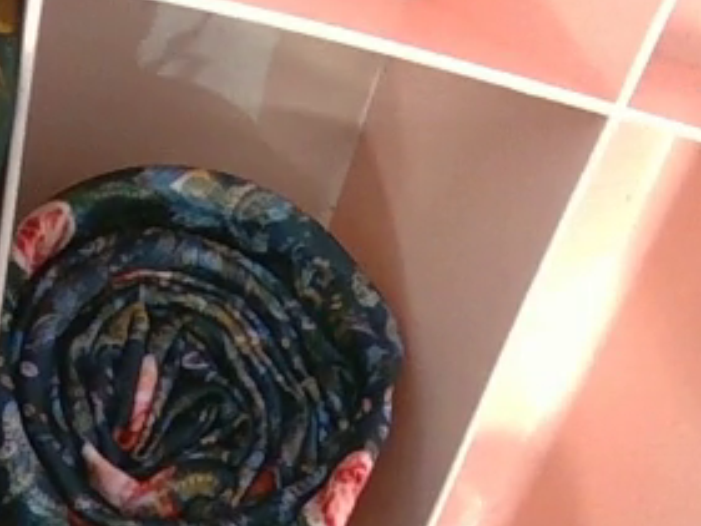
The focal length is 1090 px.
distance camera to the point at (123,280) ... 134 millimeters
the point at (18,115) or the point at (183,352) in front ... the point at (18,115)
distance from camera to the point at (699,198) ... 198 millimeters
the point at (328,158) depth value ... 184 millimeters
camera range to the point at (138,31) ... 167 millimeters
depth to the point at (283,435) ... 135 millimeters
